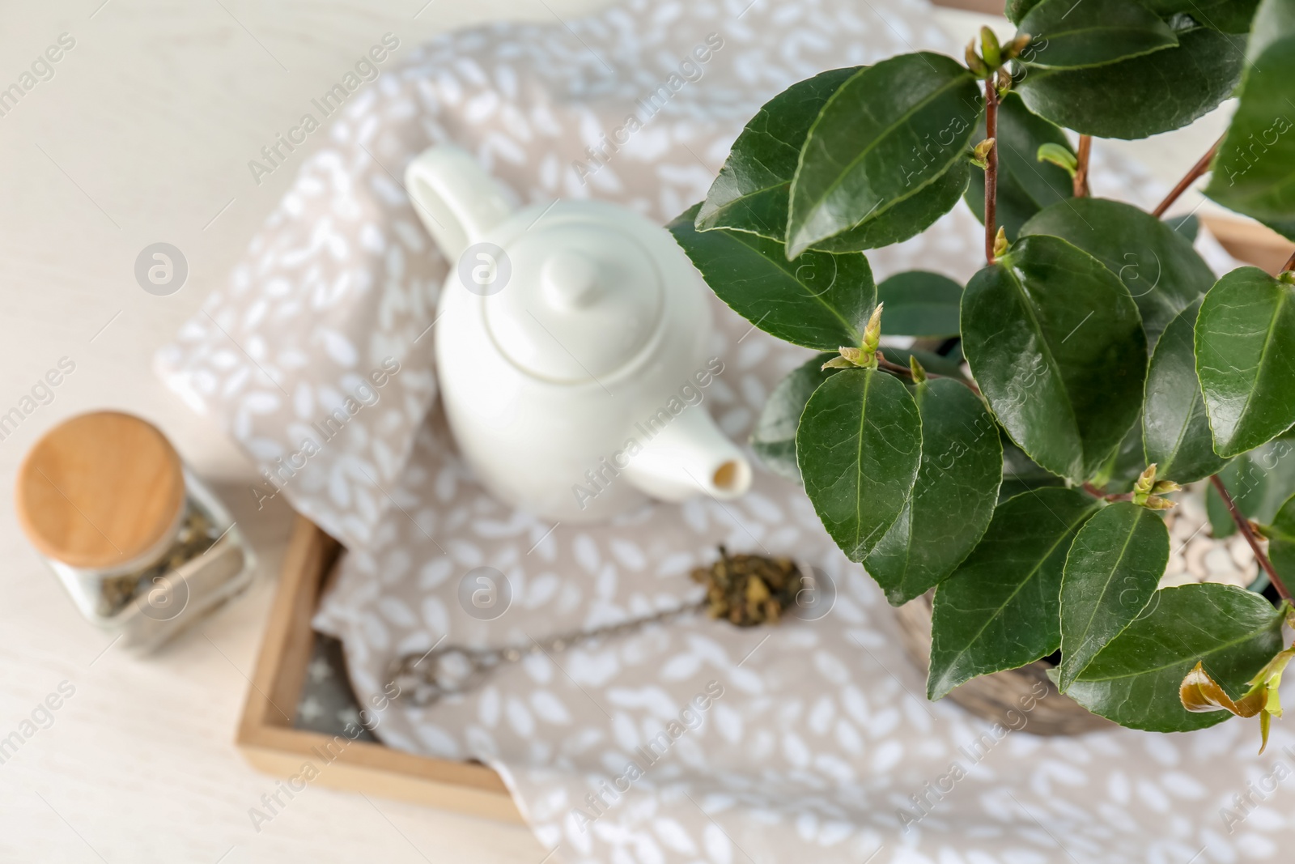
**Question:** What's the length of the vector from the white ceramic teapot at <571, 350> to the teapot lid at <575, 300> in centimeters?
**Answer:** 1.8 cm

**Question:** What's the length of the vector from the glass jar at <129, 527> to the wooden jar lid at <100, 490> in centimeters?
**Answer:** 1.9 cm

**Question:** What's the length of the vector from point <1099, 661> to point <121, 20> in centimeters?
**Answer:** 59.4 cm

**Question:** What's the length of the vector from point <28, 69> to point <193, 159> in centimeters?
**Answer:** 11.3 cm

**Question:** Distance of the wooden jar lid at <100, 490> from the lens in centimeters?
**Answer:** 50.2 cm

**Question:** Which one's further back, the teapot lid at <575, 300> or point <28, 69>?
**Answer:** point <28, 69>

